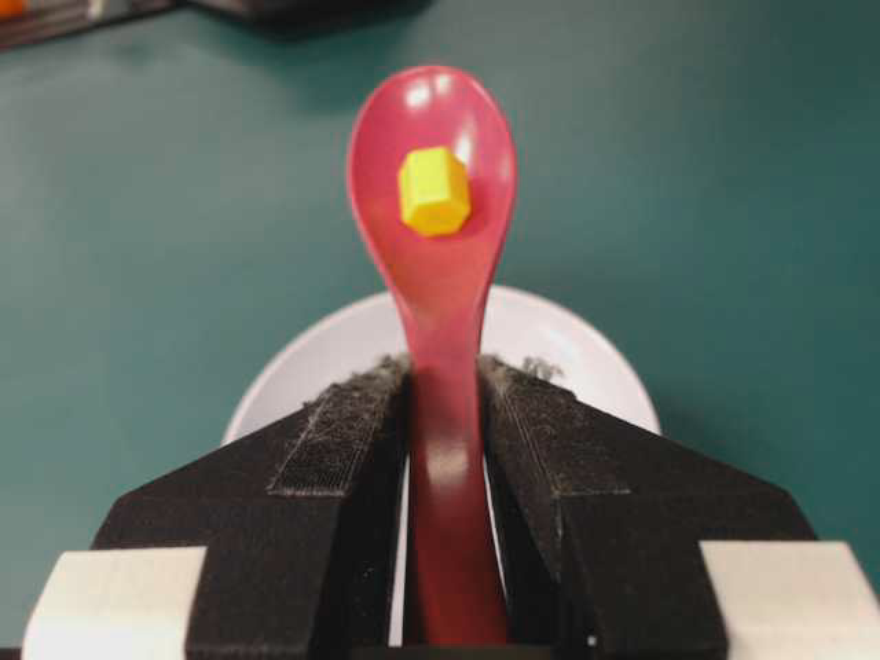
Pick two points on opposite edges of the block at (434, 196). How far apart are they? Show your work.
Actual span: about 1.5 cm
Opposite edges: (430, 149), (438, 237)
Span in the image = sqrt((438 - 430)^2 + (237 - 149)^2) = 88 px
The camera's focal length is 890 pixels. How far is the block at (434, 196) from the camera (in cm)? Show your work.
Distance = focal length * actual span / span in the image = 890 * 1.5 / 88 = 15.2 cm
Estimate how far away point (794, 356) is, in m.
0.371
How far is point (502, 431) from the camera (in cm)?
11.9
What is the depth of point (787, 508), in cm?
8.0
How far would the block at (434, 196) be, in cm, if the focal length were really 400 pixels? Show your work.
Distance = focal length * actual span / span in the image = 400 * 1.5 / 88 = 6.8 cm
